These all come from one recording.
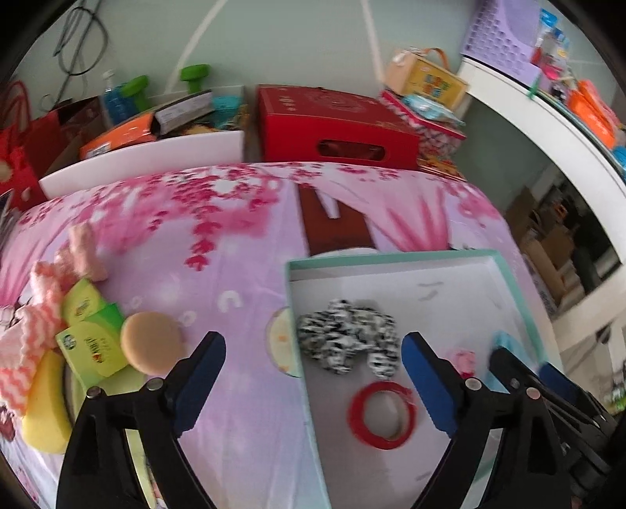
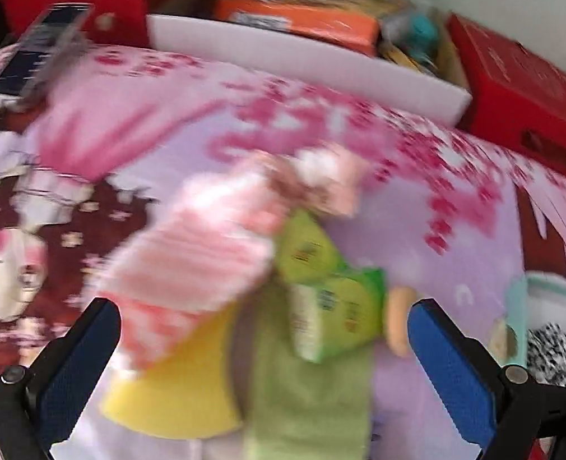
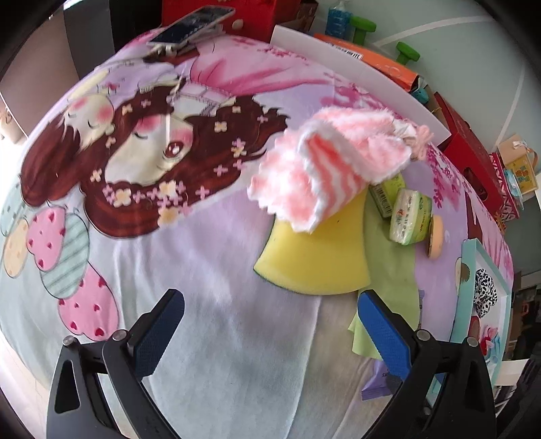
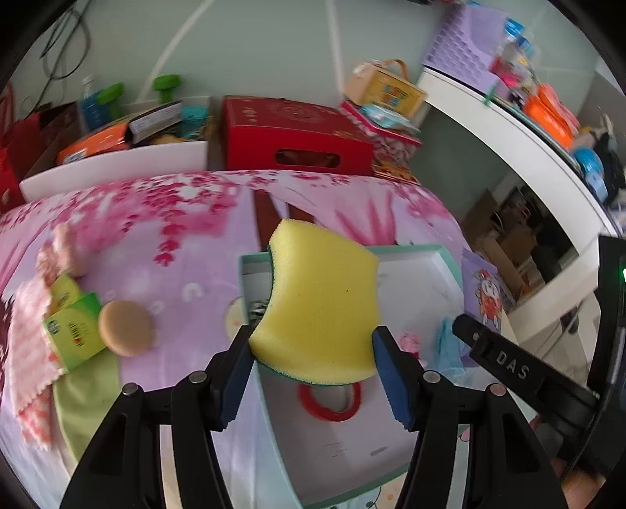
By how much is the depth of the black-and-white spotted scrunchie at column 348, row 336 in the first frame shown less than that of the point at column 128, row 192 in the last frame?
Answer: 10.4 cm.
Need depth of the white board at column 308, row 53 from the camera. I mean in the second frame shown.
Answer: 35.9 cm.
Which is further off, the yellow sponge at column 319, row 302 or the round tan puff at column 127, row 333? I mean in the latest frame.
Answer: The round tan puff.
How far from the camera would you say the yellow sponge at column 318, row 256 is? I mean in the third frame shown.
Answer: 12.1 cm.
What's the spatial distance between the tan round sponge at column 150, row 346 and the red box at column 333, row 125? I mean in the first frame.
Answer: 42.0 cm.
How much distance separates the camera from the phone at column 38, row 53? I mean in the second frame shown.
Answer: 28.7 cm.
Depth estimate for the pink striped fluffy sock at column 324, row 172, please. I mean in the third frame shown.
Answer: 10.0 cm.
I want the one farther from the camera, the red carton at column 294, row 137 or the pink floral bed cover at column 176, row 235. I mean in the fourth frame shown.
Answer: The red carton.
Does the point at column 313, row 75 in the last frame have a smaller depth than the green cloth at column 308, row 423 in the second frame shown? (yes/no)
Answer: No.
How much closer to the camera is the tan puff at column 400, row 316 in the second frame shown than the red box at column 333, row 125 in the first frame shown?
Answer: 16.7 cm.
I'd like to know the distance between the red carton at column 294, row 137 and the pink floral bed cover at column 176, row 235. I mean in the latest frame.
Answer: 30.2 cm.
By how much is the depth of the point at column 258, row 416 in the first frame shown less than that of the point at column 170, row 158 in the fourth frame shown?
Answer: 15.3 cm.
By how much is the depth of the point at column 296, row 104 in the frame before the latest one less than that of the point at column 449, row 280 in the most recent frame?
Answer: 11.3 cm.
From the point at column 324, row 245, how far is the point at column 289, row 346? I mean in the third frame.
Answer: 7.6 cm.
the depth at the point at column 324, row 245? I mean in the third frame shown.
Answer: 12.4 cm.
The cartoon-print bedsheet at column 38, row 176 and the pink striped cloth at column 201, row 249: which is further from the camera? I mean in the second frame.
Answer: The cartoon-print bedsheet.
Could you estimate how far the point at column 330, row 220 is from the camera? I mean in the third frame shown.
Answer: 13.0 cm.
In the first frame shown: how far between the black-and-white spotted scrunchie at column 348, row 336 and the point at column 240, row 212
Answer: 18.2 cm.
